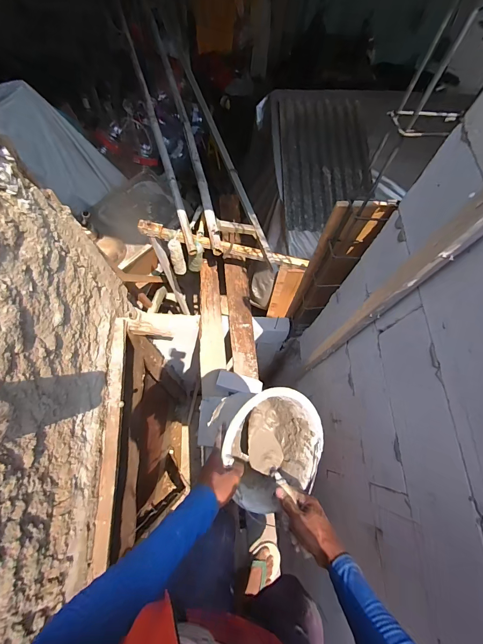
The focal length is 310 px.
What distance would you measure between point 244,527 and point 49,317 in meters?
1.04

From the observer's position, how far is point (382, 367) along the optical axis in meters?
0.78

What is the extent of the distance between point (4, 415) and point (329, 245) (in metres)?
0.86

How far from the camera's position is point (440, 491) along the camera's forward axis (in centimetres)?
57.3

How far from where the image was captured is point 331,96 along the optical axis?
2345 mm

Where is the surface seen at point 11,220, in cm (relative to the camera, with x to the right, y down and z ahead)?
(-50.5, -22.3, 67.9)

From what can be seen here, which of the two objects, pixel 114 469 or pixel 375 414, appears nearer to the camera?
pixel 375 414

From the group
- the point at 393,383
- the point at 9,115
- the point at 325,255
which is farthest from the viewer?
the point at 9,115

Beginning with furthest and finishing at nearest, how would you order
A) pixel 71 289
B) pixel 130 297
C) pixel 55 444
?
pixel 130 297
pixel 71 289
pixel 55 444

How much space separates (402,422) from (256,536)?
2.743ft

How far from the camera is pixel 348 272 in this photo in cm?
98.8

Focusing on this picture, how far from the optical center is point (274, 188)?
2167 mm

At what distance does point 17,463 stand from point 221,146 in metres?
1.66

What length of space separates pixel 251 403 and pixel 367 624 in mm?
347

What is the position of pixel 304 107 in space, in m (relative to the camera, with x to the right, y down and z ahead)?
(0.471, -1.619, 2.334)

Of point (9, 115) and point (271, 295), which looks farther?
point (271, 295)

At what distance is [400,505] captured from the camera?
2.327 ft

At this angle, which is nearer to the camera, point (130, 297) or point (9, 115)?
point (9, 115)

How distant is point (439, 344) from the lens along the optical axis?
1.858 feet

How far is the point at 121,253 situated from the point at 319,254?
4.351 feet

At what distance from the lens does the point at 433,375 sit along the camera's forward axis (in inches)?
23.01

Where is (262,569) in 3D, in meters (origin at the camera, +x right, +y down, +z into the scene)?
(0.078, 0.913, 1.142)

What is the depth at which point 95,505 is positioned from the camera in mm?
989
